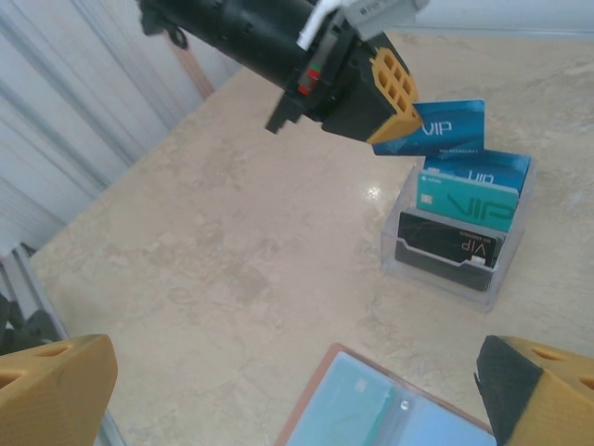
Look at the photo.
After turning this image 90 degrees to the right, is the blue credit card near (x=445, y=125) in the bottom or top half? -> bottom
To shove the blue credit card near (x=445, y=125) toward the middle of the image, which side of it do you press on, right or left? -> right
